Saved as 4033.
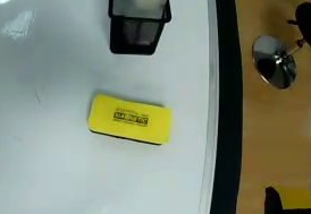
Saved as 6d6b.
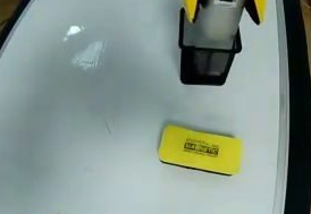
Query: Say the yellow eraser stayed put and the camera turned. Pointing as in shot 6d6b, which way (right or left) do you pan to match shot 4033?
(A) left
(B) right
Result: B
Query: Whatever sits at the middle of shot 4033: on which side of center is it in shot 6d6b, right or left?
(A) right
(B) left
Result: A
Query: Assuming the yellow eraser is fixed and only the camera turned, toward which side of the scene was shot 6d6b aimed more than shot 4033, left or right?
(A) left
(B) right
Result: A
